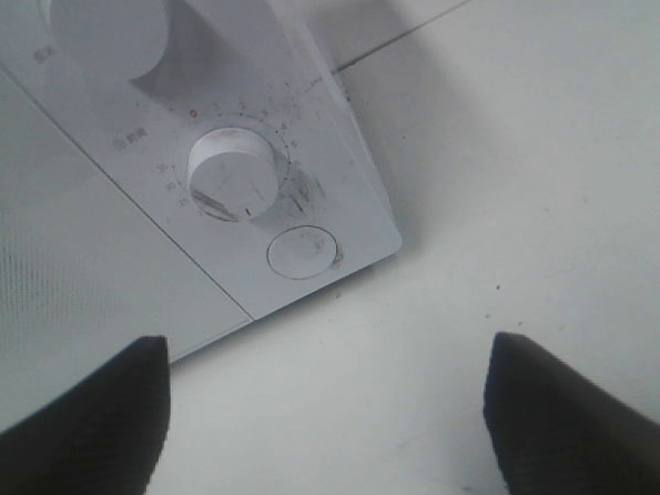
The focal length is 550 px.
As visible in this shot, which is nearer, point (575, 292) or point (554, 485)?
point (554, 485)

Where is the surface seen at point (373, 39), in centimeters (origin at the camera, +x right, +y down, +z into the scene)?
(3.9, -18.7, 49.4)

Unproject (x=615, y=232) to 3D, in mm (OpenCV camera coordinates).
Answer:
(132, -7, 259)

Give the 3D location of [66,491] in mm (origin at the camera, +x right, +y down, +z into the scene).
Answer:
(-35, 32, 76)

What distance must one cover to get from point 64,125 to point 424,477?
0.652 feet

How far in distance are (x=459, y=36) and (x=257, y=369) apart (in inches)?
11.81

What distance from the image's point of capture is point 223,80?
21.1cm

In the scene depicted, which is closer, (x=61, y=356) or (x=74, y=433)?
(x=74, y=433)

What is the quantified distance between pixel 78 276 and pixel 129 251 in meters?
0.03

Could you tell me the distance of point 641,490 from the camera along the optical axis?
0.07 metres

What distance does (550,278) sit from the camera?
0.26m

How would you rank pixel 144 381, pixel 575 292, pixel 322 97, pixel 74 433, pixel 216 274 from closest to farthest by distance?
pixel 74 433, pixel 144 381, pixel 322 97, pixel 575 292, pixel 216 274

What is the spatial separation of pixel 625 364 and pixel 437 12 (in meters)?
0.35

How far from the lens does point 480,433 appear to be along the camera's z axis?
22.9 centimetres

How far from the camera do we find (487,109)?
360mm

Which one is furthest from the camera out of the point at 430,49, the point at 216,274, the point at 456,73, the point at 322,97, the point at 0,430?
the point at 430,49

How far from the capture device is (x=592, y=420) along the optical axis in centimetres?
8.4

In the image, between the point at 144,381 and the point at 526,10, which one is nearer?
the point at 144,381

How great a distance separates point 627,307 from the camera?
0.23m

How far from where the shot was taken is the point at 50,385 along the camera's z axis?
312 mm

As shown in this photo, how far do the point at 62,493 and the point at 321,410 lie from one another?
20.5cm

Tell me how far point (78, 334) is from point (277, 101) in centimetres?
16.6

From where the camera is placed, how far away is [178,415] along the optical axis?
313mm
